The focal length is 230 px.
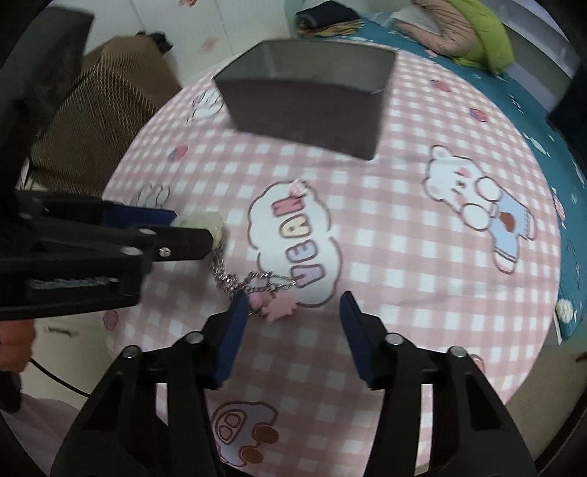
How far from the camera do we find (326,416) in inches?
4.29

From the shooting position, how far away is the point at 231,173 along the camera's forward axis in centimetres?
18.9

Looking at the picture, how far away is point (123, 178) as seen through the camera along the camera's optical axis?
0.741ft

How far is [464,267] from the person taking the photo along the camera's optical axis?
0.417ft

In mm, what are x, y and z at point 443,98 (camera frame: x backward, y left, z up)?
(-191, -184, 172)

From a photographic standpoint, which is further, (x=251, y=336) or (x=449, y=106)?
(x=449, y=106)

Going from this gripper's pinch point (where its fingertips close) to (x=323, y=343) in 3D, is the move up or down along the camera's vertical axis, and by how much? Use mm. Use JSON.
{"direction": "down", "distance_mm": 28}

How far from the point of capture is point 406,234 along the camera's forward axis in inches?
5.67

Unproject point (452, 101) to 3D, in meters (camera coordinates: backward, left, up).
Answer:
(-0.189, -0.197, 0.170)

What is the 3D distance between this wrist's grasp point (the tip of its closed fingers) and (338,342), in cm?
3.8

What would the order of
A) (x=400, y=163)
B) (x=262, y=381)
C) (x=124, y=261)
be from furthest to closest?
(x=400, y=163)
(x=262, y=381)
(x=124, y=261)

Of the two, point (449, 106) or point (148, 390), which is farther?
point (449, 106)

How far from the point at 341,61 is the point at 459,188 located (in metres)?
0.164

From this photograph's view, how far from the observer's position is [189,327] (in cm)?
14.4

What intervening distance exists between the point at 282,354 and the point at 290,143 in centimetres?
17.0

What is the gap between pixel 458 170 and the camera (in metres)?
0.155

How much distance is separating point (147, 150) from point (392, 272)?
0.307m

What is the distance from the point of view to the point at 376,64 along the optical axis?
0.156 meters

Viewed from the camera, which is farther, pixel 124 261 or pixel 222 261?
pixel 222 261

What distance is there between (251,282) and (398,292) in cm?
9.8

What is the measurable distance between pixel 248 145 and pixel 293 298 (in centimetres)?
14.6

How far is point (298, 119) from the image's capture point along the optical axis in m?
0.163

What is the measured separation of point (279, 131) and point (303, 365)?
0.185 m

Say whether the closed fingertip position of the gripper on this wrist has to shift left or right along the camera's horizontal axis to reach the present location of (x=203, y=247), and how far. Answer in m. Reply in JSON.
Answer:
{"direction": "left", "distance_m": 0.052}

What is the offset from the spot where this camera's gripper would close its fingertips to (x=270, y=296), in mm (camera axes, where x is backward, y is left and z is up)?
(-15, 15, -1)

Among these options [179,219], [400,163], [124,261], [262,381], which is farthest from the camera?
[400,163]

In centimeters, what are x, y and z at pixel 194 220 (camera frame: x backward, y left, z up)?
(-14.2, 6.6, 1.2)
